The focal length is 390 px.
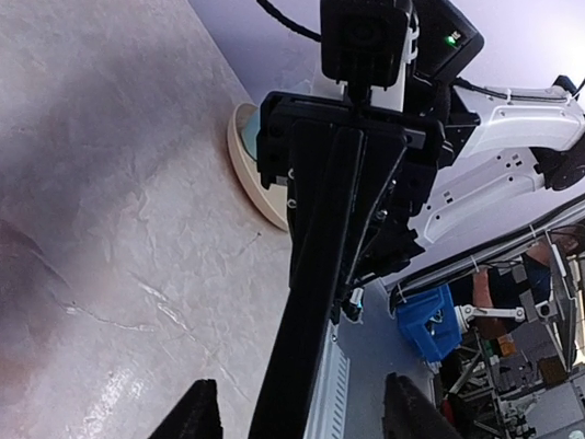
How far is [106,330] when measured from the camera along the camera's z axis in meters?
0.22

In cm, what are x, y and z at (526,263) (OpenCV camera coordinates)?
(51.4, 10.1, 74.4)

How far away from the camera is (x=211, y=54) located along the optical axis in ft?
1.82

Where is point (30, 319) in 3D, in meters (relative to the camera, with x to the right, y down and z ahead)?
(-0.145, 0.057, 0.176)

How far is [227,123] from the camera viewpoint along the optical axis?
50.4 centimetres

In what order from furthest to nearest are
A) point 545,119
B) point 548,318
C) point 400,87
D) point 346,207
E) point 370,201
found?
point 548,318 → point 545,119 → point 400,87 → point 370,201 → point 346,207

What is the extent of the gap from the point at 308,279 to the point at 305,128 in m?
0.10

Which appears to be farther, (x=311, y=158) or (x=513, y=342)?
(x=513, y=342)

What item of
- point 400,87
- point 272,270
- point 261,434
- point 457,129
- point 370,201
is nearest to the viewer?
point 261,434

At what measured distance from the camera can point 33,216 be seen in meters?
0.20

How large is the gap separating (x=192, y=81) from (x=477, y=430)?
3.56 m

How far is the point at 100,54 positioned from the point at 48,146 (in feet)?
0.45

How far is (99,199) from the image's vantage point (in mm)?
260

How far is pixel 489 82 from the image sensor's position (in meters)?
0.60

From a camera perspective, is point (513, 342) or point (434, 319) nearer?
point (434, 319)

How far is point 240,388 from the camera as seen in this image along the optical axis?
0.31 m

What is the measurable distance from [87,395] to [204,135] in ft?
1.06

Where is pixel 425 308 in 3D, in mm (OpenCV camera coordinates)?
(289, 195, 797)

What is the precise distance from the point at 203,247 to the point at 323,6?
0.26 metres

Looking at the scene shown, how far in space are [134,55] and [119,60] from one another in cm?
2.9

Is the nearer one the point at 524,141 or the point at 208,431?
the point at 208,431

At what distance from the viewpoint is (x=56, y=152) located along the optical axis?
237 mm

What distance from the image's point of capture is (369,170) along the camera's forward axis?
0.17 m
